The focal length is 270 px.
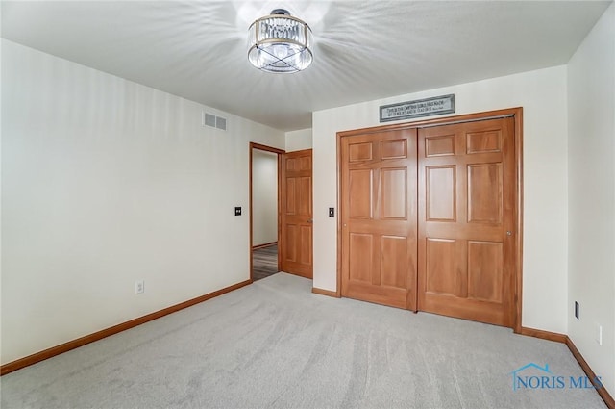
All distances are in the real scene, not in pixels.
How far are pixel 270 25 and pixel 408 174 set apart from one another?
2.16 m

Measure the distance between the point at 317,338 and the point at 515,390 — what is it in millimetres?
1455

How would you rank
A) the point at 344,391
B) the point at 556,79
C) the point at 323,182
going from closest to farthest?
the point at 344,391 < the point at 556,79 < the point at 323,182

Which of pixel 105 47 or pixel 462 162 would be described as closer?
pixel 105 47

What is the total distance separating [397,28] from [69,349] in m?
3.60

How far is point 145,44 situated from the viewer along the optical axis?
205 cm

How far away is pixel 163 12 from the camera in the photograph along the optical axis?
5.54 ft

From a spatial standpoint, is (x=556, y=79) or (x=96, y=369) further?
(x=556, y=79)

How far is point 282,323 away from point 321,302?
73 cm

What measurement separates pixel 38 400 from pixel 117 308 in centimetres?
95

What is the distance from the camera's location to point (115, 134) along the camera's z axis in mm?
2611

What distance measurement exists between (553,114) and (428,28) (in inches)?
61.0

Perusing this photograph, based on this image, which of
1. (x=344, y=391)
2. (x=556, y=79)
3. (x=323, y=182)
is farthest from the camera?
(x=323, y=182)

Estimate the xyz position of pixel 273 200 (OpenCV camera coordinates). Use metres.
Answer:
(-0.96, -0.11, 7.60)

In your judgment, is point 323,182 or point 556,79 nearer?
point 556,79

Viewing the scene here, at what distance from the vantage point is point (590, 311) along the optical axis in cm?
195

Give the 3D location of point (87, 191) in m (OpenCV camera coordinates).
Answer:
(-1.97, -0.11, 2.43)

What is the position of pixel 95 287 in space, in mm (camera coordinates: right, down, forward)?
(-1937, 755, 2475)

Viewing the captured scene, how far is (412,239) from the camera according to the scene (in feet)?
10.2

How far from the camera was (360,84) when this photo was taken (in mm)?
2789

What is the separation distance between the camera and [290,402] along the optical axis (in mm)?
1694

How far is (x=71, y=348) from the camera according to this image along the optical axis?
2299 millimetres

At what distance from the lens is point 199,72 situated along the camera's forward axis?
8.21 feet
